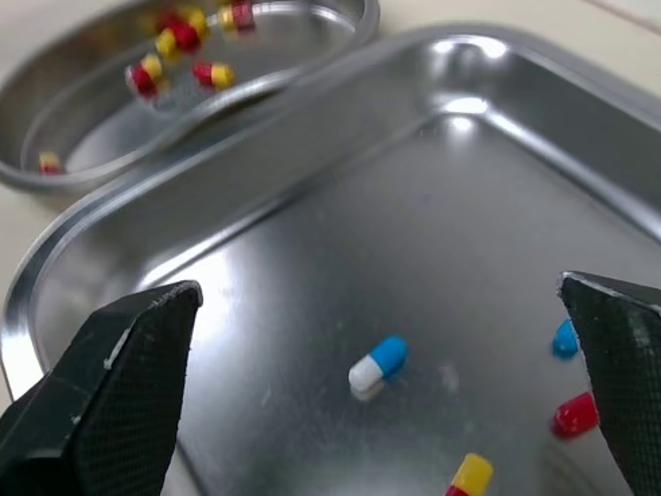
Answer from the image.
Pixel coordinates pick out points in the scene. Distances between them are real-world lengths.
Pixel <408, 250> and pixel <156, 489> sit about 12cm from each other.
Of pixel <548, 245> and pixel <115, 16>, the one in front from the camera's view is pixel <548, 245>.
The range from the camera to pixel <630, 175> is 18cm.
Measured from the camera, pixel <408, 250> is 18cm away.
